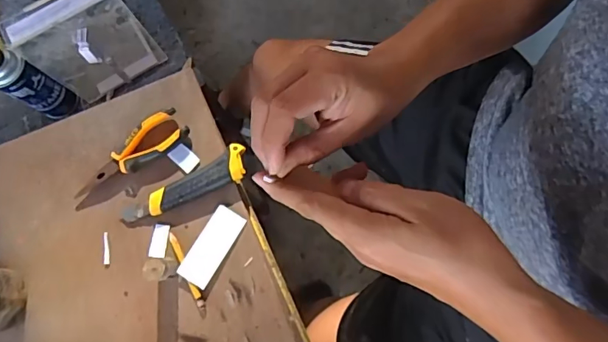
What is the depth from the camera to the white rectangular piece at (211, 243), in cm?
55.5
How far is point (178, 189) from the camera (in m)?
0.560
